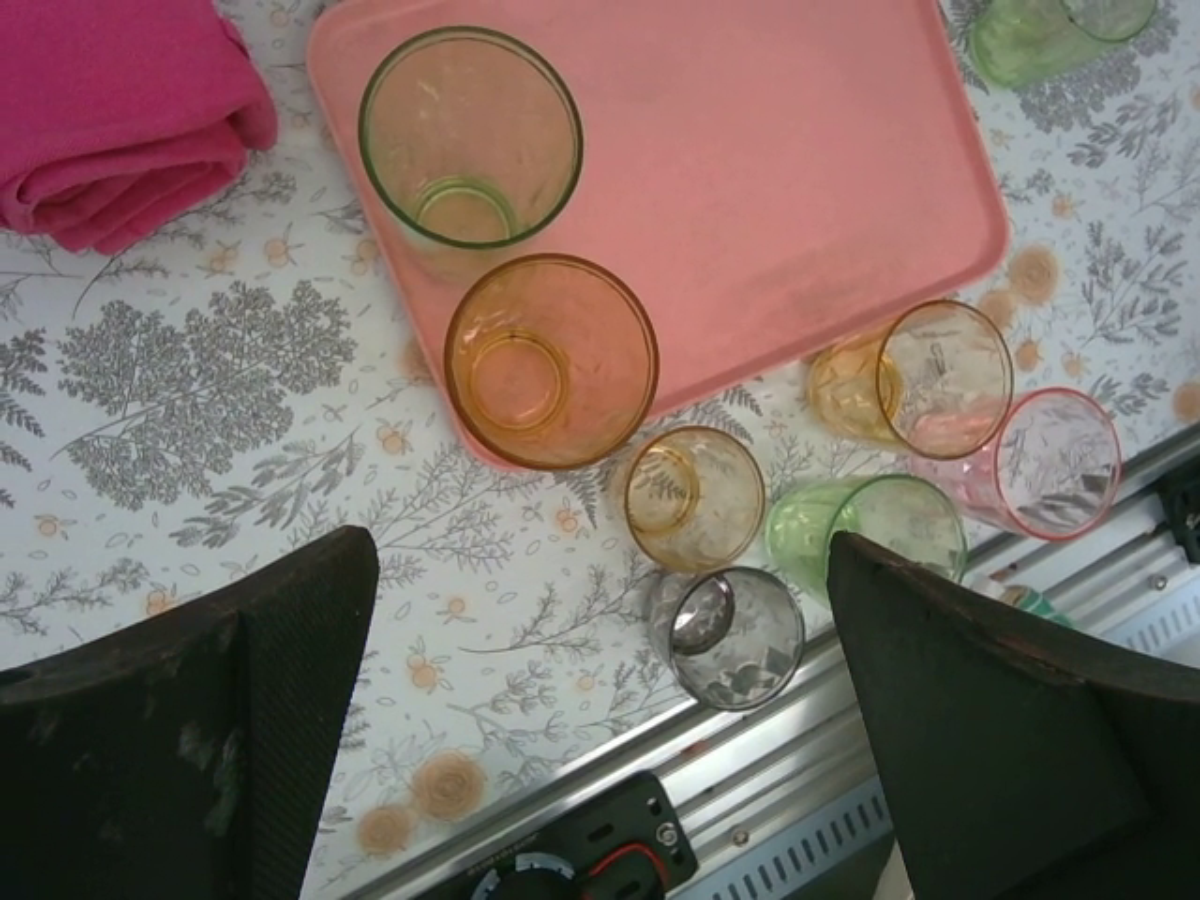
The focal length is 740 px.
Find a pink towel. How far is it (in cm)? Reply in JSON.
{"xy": [135, 104], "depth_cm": 31.2}
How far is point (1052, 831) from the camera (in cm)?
7.5
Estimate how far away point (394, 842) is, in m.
0.409
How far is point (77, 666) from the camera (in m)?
0.076
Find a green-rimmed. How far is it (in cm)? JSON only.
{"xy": [897, 510], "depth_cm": 40.7}
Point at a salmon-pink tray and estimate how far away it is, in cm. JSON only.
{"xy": [784, 188], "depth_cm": 45.1}
